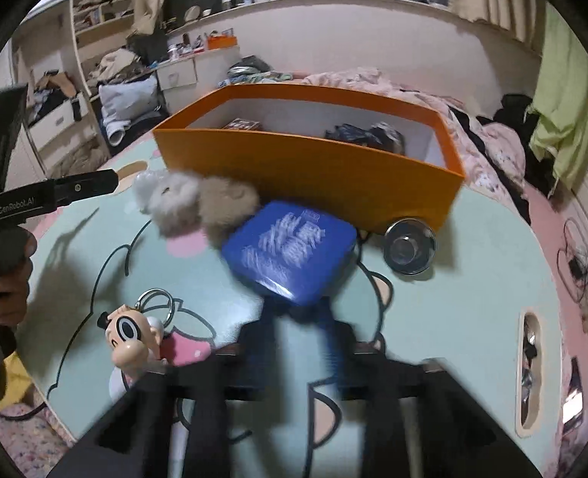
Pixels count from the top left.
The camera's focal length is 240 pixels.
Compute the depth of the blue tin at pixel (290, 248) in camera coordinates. 13.1 centimetres
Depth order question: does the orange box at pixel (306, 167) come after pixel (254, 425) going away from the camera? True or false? True
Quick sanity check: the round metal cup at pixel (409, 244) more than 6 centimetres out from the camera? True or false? True
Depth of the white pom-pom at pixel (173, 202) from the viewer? 15.8 centimetres
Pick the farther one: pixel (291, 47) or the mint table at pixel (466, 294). Pixel (291, 47)
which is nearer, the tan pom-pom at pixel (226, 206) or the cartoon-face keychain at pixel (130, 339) The cartoon-face keychain
